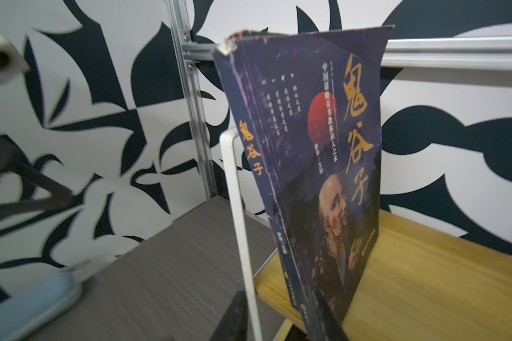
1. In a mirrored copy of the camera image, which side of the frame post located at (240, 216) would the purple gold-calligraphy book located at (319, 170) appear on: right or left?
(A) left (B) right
(A) left
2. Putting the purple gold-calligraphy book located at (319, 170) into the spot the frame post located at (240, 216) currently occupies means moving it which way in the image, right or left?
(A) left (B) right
(A) left
